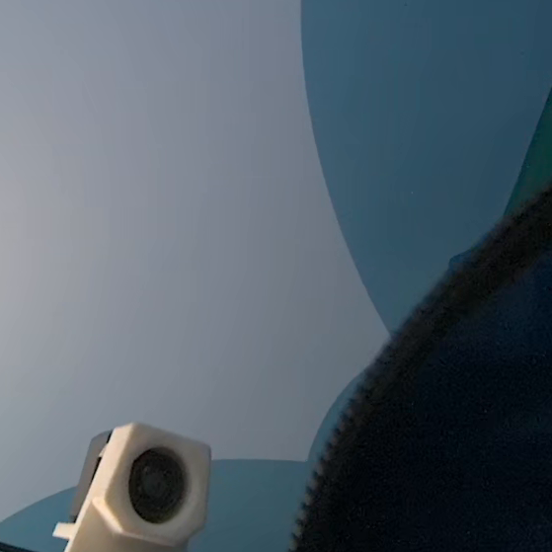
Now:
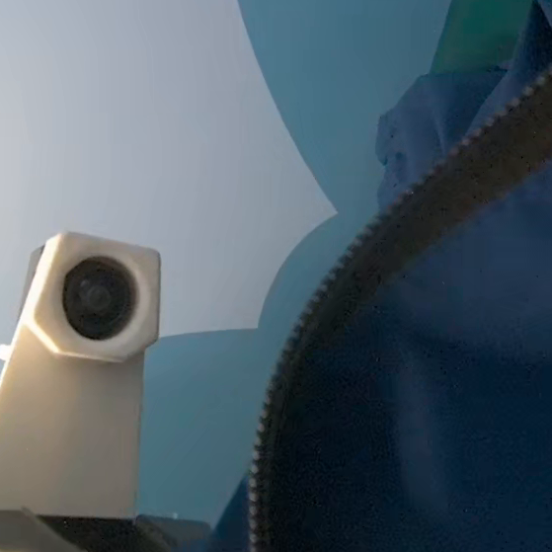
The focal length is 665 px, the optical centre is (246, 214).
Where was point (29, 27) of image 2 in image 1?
[113, 143]
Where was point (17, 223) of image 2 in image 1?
[78, 329]
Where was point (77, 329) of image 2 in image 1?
moved
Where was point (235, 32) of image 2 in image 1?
[309, 163]
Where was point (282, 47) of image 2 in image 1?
[354, 182]
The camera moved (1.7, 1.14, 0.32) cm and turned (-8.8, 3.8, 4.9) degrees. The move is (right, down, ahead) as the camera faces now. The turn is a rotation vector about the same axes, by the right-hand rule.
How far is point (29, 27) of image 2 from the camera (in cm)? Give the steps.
Same point in image 1: (113, 143)
Lens distortion: small, but non-square pixels can throw off triangulation
Depth ~ 50.4 cm
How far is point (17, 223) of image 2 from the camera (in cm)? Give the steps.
Same point in image 1: (78, 329)
Lens distortion: small, but non-square pixels can throw off triangulation
Depth ~ 55.8 cm
